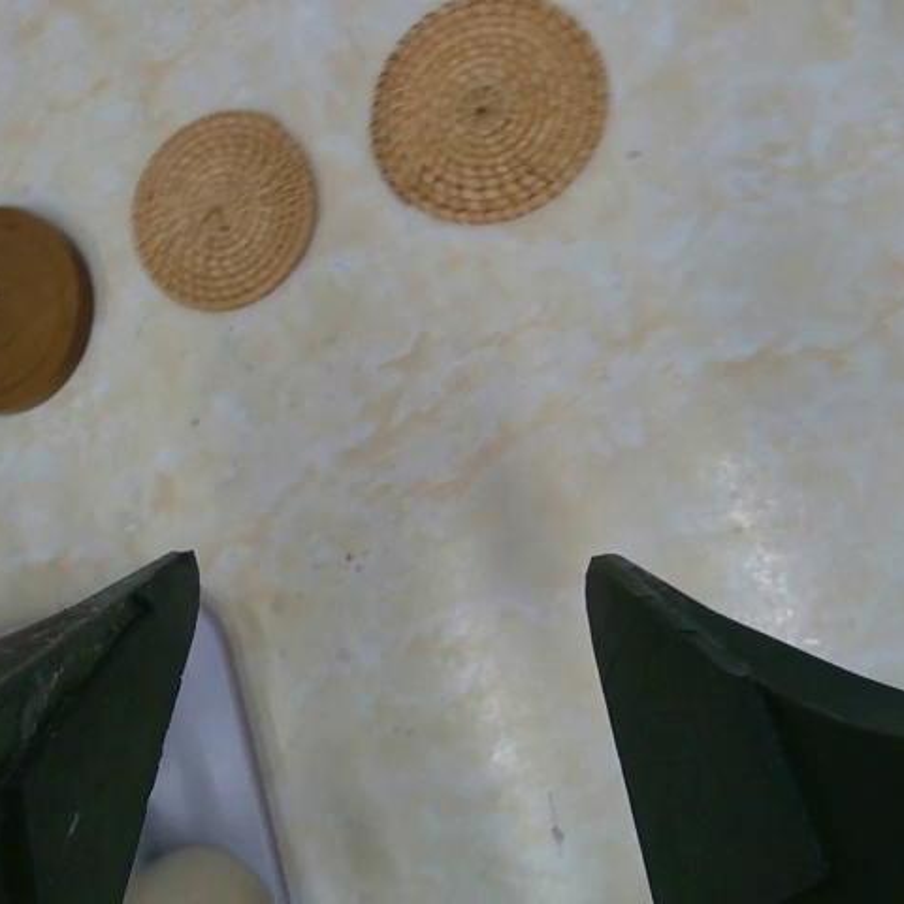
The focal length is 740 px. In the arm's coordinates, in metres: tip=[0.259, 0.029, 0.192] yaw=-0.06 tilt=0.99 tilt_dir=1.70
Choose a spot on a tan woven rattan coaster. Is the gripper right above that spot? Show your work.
Tan woven rattan coaster: pixel (492, 89)
Where the gripper would land: (506, 544)
Error right in the picture ≈ -0.004 m
Error up in the picture ≈ 0.203 m
Picture right, in the arm's axes = (cos(yaw), sin(yaw)) = (cos(-0.06), sin(-0.06)) = (0.998, -0.060)
Picture up, in the arm's axes = (-sin(yaw), cos(yaw)) = (0.060, 0.998)
Move = error right × picture right + error up × picture up = -0.004 × (0.998, -0.060) + 0.203 × (0.060, 0.998) = (0.008, 0.203) m
Goal = tip + move = (0.259, 0.029) + (0.008, 0.203) = (0.267, 0.232) m
Length of the move = √(0.008² + 0.203²) = 0.203 m
Lined up (within 0.02 m)? 0.203 ≥ 0.02, so no
